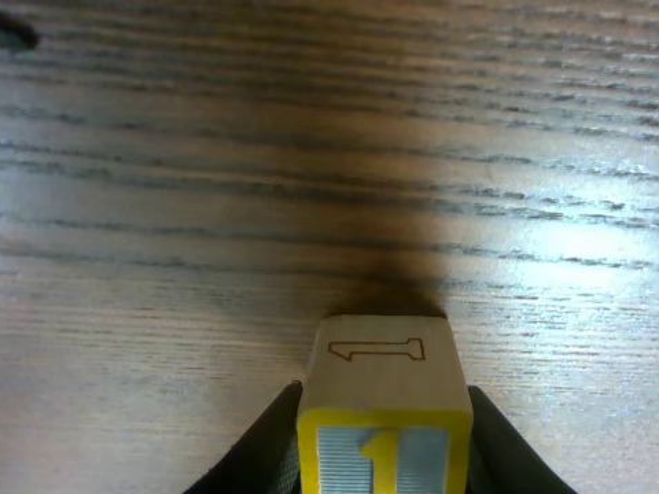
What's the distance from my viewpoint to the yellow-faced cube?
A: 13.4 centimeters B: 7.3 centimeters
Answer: B
